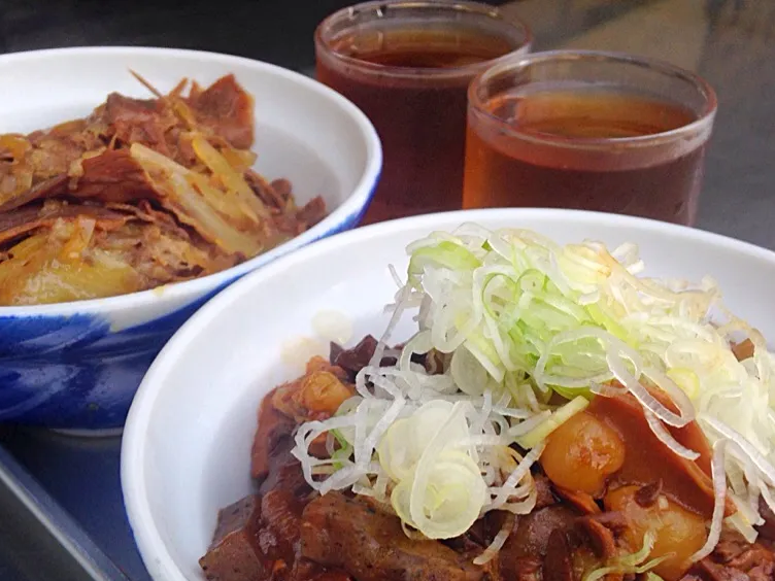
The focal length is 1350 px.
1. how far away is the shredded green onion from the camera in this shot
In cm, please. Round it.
Roughly 26 centimetres from the viewpoint.
